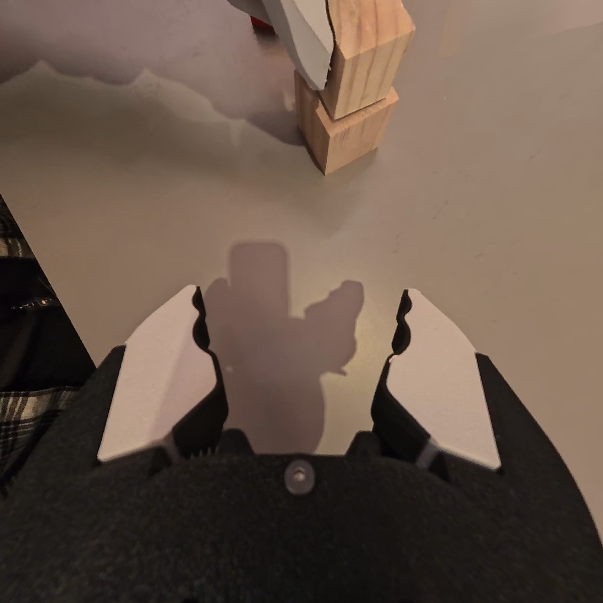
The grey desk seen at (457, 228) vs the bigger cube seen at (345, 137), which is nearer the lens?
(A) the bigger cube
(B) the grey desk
A
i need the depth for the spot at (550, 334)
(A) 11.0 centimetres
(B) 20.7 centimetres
B
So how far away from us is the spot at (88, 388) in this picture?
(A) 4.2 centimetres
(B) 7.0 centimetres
B
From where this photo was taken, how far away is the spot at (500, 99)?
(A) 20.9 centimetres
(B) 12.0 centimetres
A
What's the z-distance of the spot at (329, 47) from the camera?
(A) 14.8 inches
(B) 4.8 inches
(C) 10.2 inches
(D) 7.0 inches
B
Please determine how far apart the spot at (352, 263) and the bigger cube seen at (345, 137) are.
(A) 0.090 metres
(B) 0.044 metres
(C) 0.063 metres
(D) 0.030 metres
A
